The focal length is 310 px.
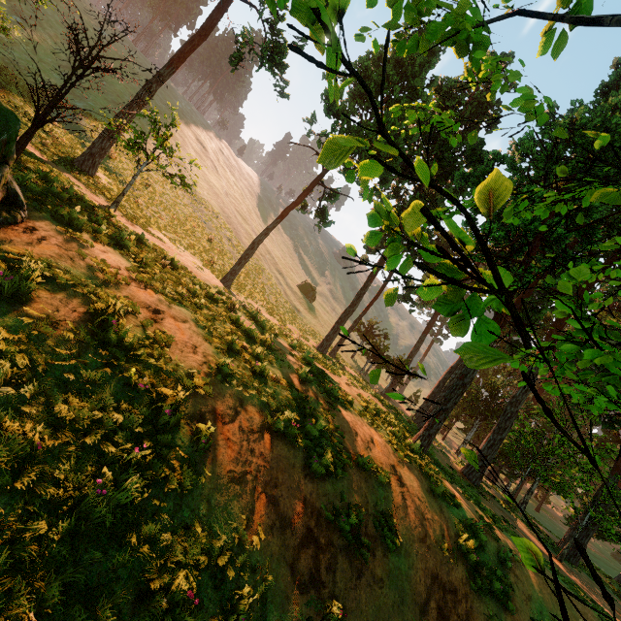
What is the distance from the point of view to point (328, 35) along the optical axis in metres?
2.01

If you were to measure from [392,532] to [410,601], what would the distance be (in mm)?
1322

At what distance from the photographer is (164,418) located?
17.2ft

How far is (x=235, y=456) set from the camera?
20.6 ft

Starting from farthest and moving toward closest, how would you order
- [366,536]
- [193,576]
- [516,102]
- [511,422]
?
[511,422] > [366,536] > [193,576] > [516,102]

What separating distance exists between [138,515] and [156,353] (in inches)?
117

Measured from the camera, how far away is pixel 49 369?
4559 millimetres

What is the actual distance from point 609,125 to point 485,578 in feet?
54.0

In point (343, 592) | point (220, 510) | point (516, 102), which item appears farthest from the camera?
point (343, 592)

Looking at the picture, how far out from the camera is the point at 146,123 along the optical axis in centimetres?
4131

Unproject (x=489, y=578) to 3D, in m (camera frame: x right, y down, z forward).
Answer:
(5.11, 7.66, 8.87)

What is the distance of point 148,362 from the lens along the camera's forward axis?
605cm

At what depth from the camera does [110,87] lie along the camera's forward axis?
128 ft

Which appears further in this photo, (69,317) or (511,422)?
(511,422)

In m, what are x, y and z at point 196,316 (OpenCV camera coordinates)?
(-3.44, 0.19, 9.36)

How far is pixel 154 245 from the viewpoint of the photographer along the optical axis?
1378 cm

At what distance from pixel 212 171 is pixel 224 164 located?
77.7ft

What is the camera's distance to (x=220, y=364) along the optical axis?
7660 mm

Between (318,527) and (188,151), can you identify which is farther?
(188,151)

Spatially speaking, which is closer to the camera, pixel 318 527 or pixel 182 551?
pixel 182 551

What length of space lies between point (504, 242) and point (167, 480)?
14.4 metres

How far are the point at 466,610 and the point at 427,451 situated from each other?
729 cm

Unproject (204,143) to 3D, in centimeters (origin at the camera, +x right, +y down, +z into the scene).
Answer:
(-2033, -3202, 5941)
